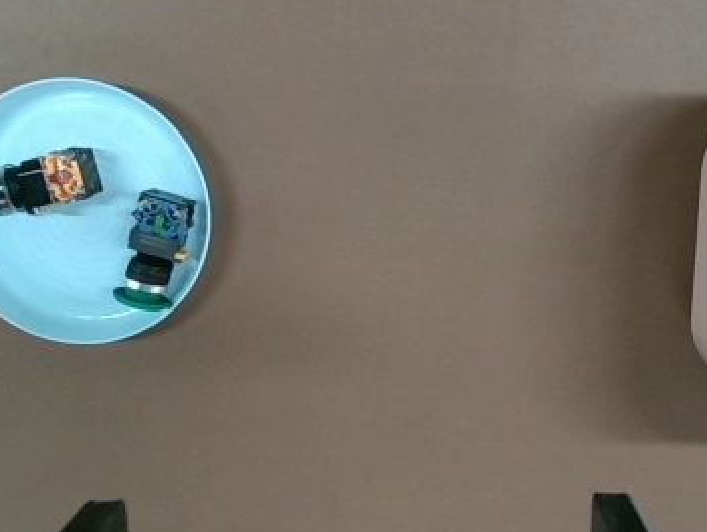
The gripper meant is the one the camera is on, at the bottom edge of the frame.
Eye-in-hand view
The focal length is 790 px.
Input: For alignment with the switch at column 156, row 243, what lateral step should the arm take?
Options: 16.3 cm left | 16.3 cm right
Output: 16.3 cm left
Input: How much further along its pointing direction must the tool tip go to reach the level of the switch at column 156, row 243?
Options: 23.8 cm | 36.2 cm
Output: 36.2 cm
